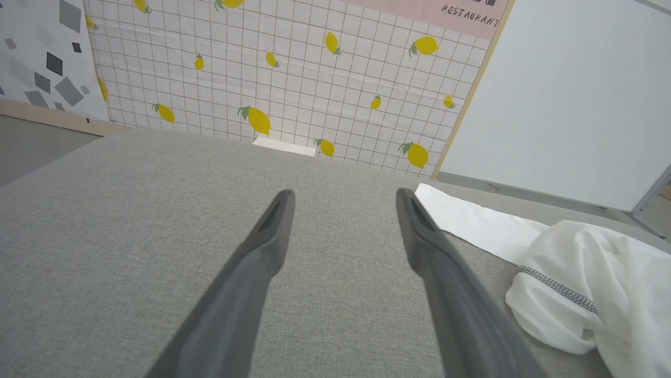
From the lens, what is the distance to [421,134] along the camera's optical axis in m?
0.901

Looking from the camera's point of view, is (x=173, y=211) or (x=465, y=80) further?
(x=465, y=80)

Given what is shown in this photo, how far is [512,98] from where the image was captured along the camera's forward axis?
39.66 inches

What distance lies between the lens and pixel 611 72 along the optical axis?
3.075ft

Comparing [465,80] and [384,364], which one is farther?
[465,80]

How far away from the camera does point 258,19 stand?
0.746 metres

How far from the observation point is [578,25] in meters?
0.868

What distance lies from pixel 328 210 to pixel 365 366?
161mm

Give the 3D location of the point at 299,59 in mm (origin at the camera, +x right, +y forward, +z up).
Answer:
(-112, 798, 376)

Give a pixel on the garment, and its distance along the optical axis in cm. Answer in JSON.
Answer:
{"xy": [593, 289], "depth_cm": 19.9}

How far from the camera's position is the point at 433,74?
0.801m

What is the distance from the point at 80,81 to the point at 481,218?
127.9 centimetres

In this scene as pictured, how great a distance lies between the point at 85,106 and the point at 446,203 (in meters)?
1.254

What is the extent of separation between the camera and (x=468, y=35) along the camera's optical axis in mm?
743

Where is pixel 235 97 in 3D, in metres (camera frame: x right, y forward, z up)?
(-0.342, 0.868, 0.277)

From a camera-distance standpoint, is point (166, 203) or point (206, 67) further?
point (206, 67)

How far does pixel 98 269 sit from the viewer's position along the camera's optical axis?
0.621 ft

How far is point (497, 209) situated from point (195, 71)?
0.928m
